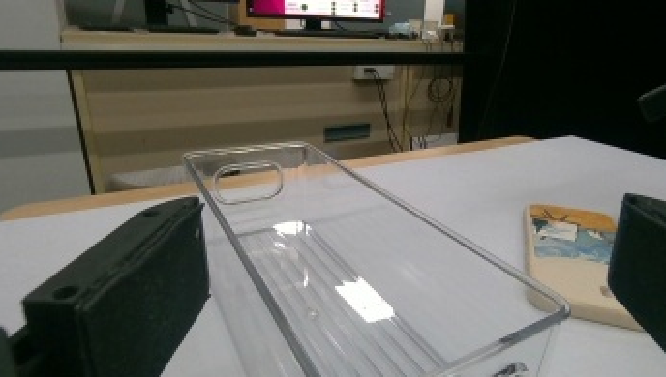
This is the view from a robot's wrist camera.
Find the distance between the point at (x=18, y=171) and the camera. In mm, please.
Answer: About 1242 mm from the camera.
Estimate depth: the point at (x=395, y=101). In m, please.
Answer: 1.795 m or so.
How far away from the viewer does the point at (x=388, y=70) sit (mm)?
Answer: I'd estimate 1709 mm.
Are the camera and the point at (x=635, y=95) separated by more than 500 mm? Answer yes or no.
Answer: Yes.
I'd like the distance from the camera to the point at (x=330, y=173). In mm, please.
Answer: Looks like 306 mm.
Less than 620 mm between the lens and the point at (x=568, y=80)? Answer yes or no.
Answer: No.
